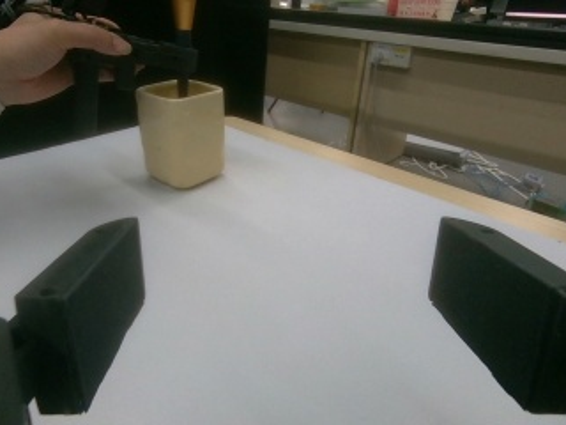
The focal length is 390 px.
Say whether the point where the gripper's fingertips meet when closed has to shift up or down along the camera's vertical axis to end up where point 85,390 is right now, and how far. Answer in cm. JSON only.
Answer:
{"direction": "down", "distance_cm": 2.2}

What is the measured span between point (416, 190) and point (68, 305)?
19.57 inches

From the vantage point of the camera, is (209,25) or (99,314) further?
(209,25)

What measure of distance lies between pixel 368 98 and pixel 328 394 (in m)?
1.695

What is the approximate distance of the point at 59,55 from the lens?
0.329 metres

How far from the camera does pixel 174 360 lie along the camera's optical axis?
0.807 ft

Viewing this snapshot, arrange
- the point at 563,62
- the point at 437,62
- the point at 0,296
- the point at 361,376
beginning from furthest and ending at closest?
the point at 437,62, the point at 563,62, the point at 0,296, the point at 361,376

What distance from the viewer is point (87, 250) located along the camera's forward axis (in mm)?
72

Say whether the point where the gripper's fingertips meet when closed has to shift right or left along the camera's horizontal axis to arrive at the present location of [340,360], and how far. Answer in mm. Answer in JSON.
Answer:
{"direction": "right", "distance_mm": 38}

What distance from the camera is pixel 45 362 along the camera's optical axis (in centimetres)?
6.0

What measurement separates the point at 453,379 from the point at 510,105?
1.456m

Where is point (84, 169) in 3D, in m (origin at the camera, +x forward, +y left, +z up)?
(0.477, 0.258, 0.056)

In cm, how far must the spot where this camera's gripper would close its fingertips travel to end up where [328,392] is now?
16.3

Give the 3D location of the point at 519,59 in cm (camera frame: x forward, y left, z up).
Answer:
(136.3, -79.6, 51.9)

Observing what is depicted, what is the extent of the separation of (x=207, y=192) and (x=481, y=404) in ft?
1.068

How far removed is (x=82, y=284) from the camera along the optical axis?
0.062 metres

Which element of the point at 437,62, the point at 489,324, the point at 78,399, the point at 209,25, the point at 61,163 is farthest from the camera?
the point at 437,62

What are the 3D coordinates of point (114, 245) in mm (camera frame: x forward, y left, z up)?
(75, 34, -7)

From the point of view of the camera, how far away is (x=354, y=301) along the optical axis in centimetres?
30.7

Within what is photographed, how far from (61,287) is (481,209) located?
1.664 feet

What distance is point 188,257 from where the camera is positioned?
0.338 m

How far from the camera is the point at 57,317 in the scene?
0.058m

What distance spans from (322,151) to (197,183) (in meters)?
0.239

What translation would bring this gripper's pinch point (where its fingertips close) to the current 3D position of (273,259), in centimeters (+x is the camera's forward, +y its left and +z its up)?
(23.4, 0.9, -3.3)

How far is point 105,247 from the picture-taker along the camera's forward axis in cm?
7.4

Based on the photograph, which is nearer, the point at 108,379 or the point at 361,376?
the point at 108,379
